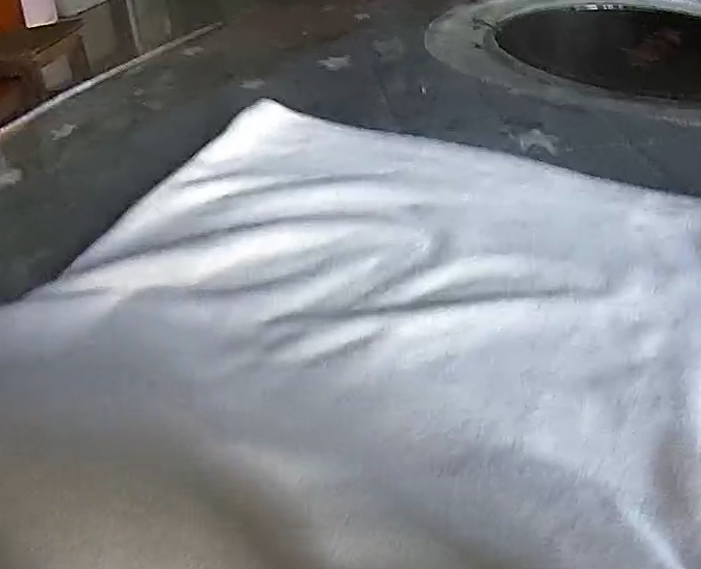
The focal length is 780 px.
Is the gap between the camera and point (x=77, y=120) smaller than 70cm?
yep
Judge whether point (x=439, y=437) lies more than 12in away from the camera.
nope
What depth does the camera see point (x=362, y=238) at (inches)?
12.0in
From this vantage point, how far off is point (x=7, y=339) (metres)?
0.274m
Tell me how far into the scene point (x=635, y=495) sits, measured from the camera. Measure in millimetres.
185mm
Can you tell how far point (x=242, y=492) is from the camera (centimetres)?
20.7cm
